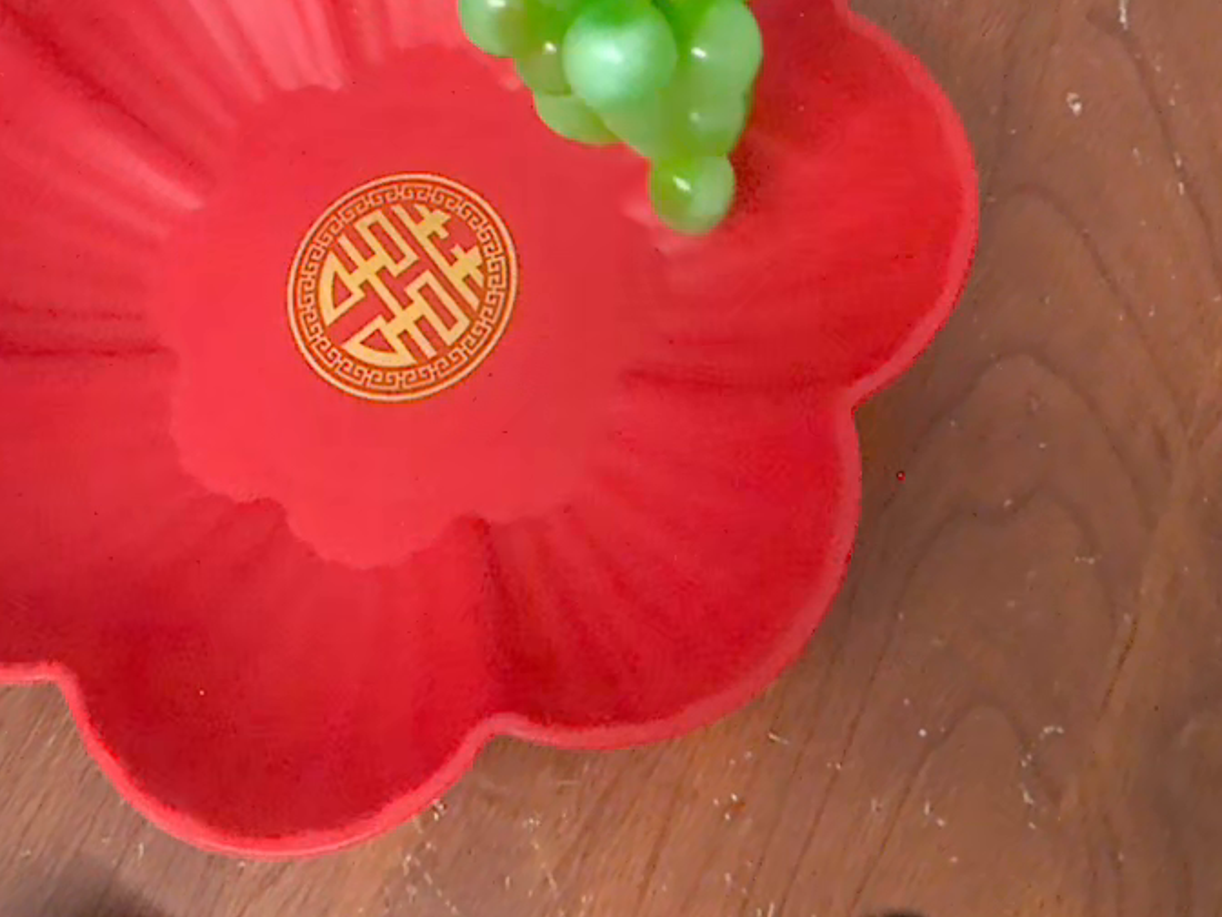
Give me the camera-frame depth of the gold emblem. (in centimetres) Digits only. 32
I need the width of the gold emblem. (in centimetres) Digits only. 6
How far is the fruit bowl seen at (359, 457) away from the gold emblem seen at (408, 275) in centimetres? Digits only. 5
